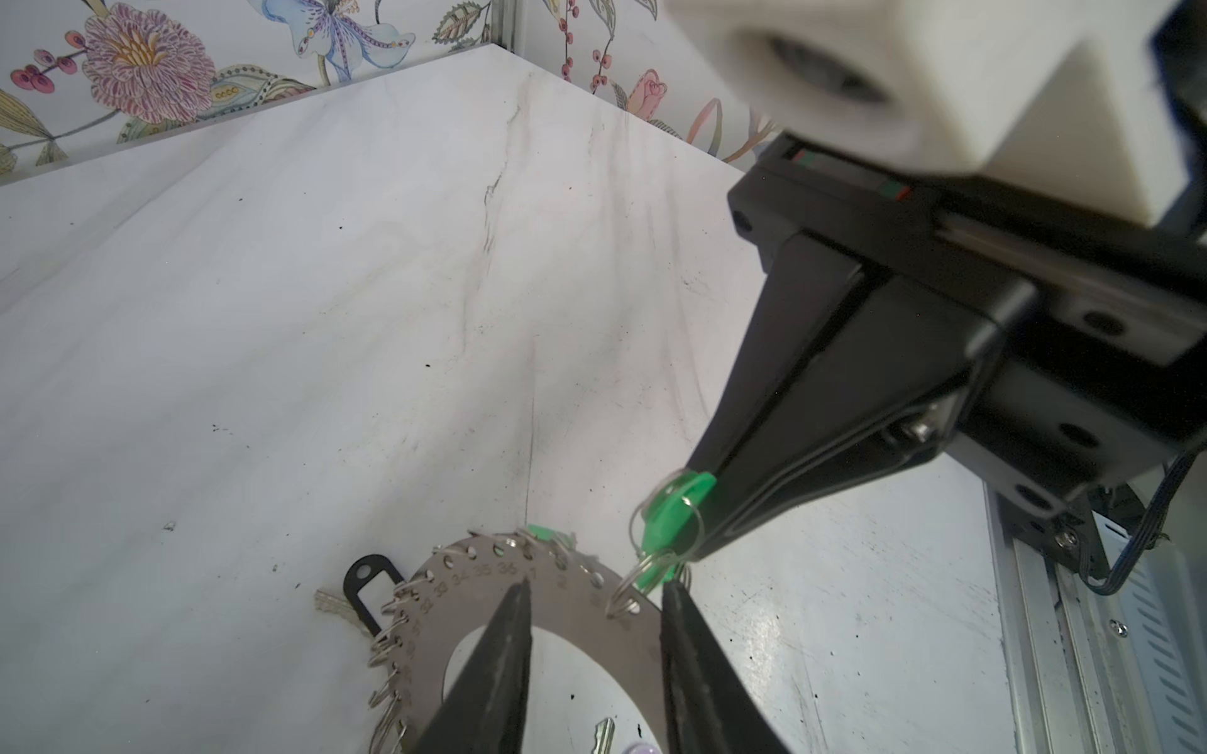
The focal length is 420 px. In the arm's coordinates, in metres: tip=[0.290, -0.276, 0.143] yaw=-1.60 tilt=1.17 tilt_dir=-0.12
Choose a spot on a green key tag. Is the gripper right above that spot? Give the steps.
Green key tag: pixel (668, 514)
Spot straight below the gripper: (567, 640)
Error right in the picture: about 0.015 m
Error up in the picture: about 0.017 m
Picture right, in the arm's axes = (cos(yaw), sin(yaw)) = (cos(-1.60), sin(-1.60)) = (-0.029, -1.000)
Picture up, in the arm's axes = (-sin(yaw), cos(yaw)) = (1.000, -0.029)
Move = error right * picture right + error up * picture up = 0.015 * (-0.029, -1.000) + 0.017 * (1.000, -0.029) = (0.017, -0.015) m
Goal = tip + move = (0.290, -0.276) + (0.017, -0.015) = (0.307, -0.291) m
Distance to move = sqrt(0.017^2 + (-0.015)^2) = 0.023 m
Lined up (within 0.02 m)? 0.023 >= 0.02, so no
